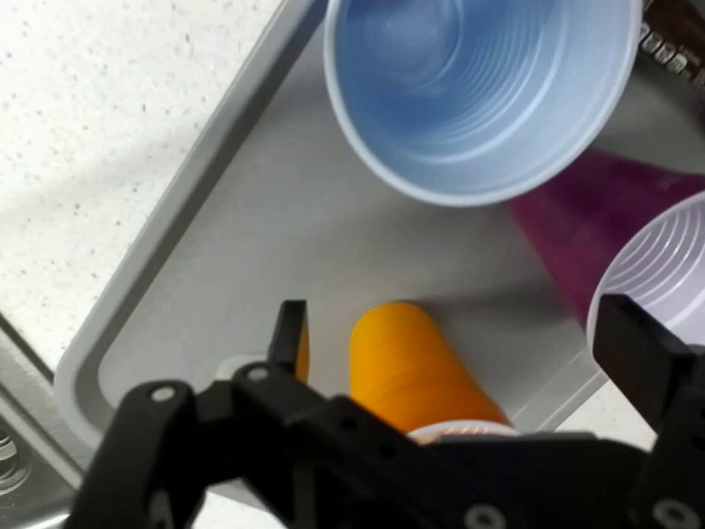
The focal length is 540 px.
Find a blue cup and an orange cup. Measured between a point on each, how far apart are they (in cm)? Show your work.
Blue cup: at (475, 83), depth ≈ 24.7 cm
Orange cup: at (413, 384), depth ≈ 24.6 cm
Gap across the image ≈ 14.1 cm
Depth gap = 24.7 − 24.6 = 0.1 cm
Total distance = √(gap across the image² + depth gap²) = √(14.1² + 0.1²) = 14.1 cm
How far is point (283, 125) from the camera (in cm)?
27.3
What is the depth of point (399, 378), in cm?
25.3
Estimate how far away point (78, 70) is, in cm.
25.2
